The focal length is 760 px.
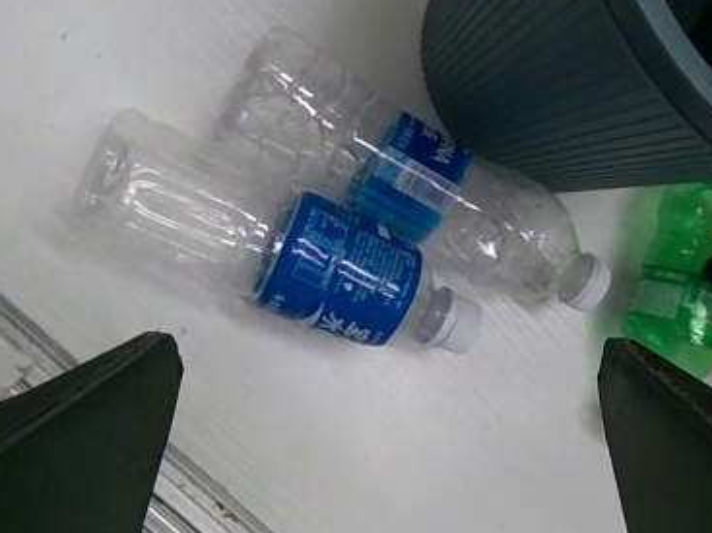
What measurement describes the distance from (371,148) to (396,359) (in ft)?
0.41

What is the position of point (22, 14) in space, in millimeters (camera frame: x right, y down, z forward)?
(-168, -128, 396)

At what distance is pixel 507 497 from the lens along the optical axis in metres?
0.45

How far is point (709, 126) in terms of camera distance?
8.14 inches

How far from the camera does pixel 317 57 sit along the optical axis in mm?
370

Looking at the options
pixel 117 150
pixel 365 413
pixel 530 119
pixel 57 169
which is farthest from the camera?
pixel 365 413

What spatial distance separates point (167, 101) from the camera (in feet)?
1.35

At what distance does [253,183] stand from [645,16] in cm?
23.1

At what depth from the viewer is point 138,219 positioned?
1.299ft

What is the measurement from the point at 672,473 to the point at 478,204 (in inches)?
11.39

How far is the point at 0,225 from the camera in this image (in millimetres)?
393

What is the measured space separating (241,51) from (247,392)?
0.18 m

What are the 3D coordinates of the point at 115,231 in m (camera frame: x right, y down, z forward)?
(-0.123, -0.018, 0.401)

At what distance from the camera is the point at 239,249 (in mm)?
388

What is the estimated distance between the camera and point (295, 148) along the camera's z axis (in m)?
0.38

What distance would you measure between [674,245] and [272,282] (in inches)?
9.44

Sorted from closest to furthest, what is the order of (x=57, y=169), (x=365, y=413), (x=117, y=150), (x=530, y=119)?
(x=530, y=119), (x=117, y=150), (x=57, y=169), (x=365, y=413)

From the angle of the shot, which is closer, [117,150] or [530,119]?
[530,119]

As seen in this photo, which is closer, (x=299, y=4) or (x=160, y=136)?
(x=160, y=136)

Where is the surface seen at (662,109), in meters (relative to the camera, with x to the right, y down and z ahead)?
(0.099, -0.051, 0.240)

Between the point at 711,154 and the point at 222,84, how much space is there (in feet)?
0.86

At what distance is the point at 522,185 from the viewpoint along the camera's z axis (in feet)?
1.30

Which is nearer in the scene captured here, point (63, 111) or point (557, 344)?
point (63, 111)
